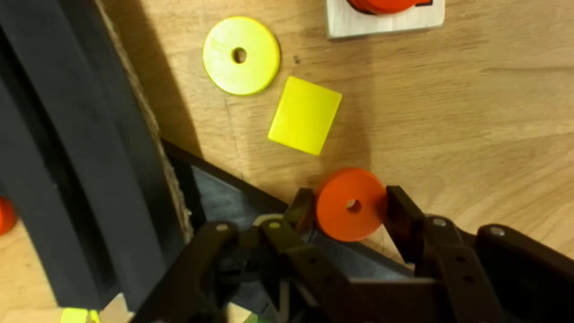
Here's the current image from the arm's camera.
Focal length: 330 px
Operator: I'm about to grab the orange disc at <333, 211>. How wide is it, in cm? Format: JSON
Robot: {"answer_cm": 3.4}
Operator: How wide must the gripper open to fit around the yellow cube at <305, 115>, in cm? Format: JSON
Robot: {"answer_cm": 2.8}
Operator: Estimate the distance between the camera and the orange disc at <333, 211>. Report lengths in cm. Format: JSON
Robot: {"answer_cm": 15.6}
